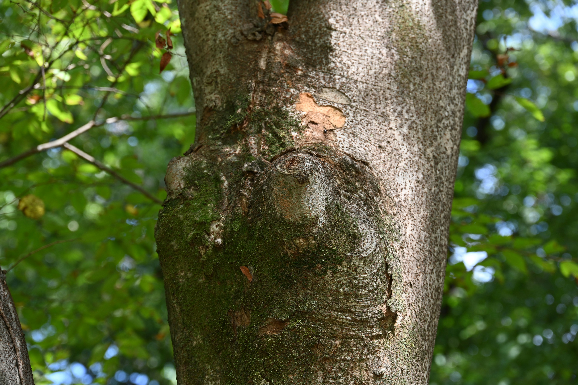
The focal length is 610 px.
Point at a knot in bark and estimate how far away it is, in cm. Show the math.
Location: (299, 187)
Edges: (291, 153), (306, 219)
Size in the image = √((306 - 291)² + (219 - 153)²) = 68 px
Real size ≈ 9.0 cm
Distance from the camera = focal length × real size / size in the image = 610 × 9.0 / 68 = 80.7 cm
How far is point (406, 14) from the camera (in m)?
1.025
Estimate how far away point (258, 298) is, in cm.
83.4
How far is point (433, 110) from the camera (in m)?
0.991
